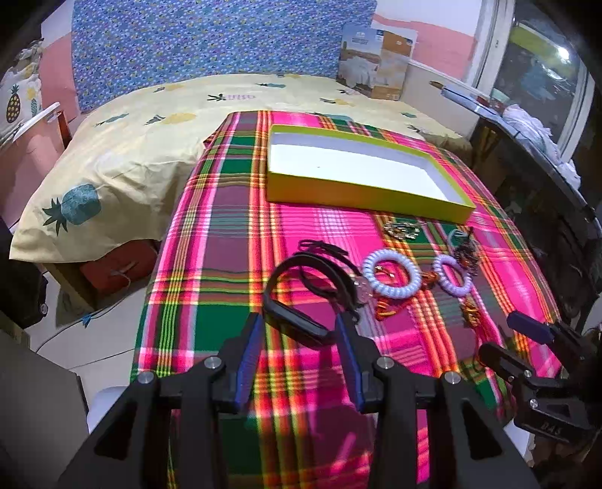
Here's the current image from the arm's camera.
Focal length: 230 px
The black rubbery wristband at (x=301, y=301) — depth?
Around 16.6cm
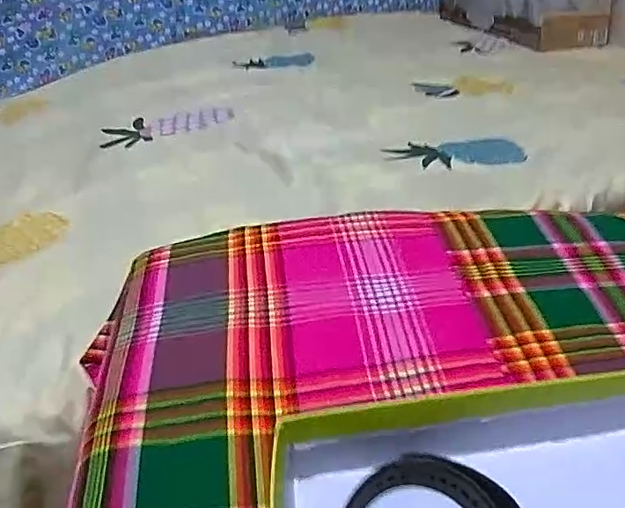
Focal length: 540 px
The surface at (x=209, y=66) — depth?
Around 107.5cm
